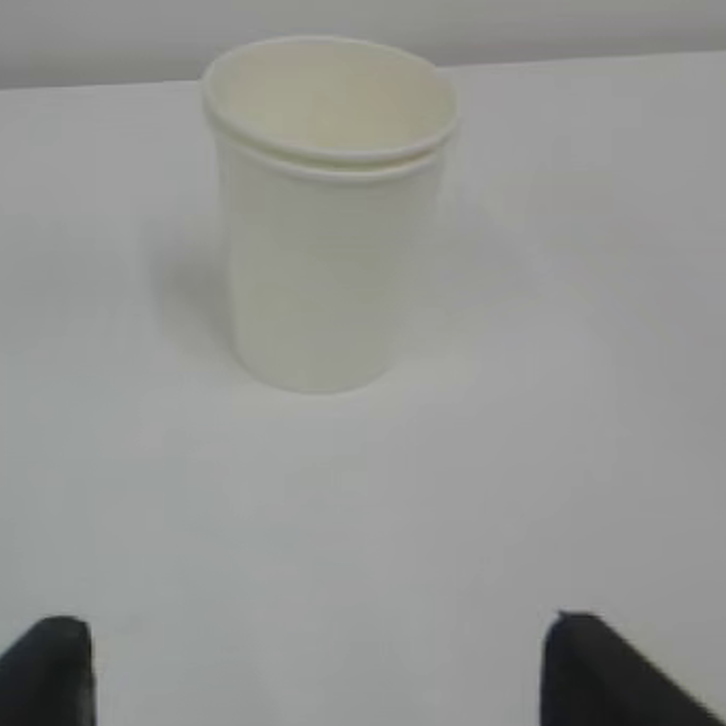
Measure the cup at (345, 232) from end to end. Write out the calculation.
Real size ≈ 10.4 cm
Endpoints: (322, 40), (364, 383)
Apparent size = √((364 - 322)² + (383 - 40)²) = 346 px
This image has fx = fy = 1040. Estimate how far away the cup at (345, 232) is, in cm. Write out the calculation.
Depth = focal length × real size / apparent size = 1040 × 10.4 / 346 = 31.3 cm
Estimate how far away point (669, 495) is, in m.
0.297
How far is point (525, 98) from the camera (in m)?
0.494
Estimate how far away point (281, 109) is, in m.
0.317
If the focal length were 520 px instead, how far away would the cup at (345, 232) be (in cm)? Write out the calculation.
Depth = focal length × real size / apparent size = 520 × 10.4 / 346 = 15.6 cm
